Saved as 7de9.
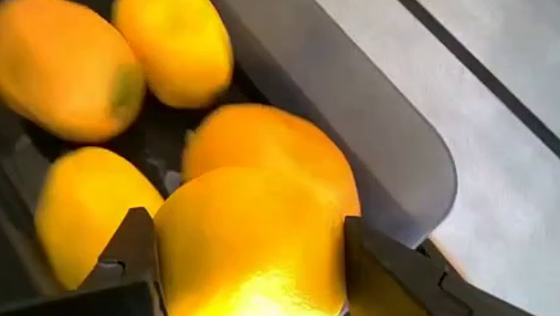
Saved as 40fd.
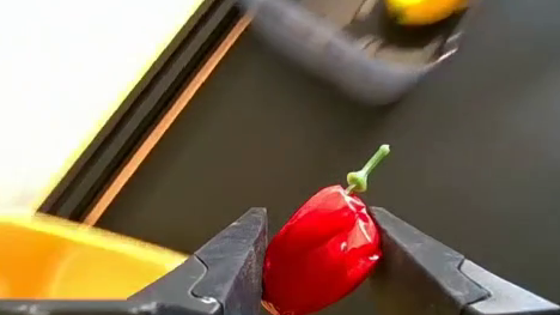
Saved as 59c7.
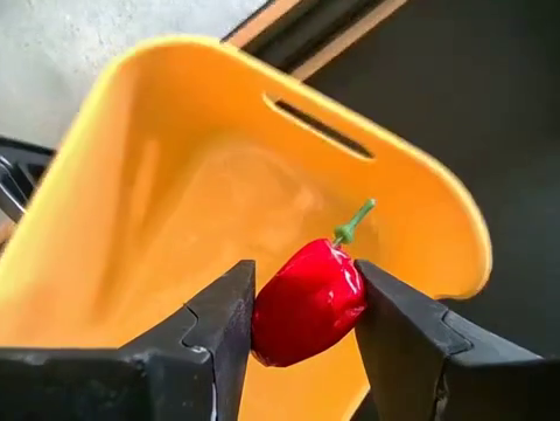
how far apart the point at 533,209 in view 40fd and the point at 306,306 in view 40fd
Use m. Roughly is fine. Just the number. 0.2
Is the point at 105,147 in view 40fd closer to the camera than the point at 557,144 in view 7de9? yes
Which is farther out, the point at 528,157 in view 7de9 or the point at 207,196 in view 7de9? point at 528,157 in view 7de9
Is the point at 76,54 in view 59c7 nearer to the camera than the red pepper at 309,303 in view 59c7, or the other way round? red pepper at 309,303 in view 59c7
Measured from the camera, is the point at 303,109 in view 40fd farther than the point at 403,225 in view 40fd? yes
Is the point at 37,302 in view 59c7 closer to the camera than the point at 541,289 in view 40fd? yes
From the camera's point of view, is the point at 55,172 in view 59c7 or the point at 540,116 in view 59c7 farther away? point at 540,116 in view 59c7
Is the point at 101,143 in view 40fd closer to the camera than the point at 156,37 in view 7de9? no
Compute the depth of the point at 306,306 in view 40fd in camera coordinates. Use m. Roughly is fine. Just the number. 0.1
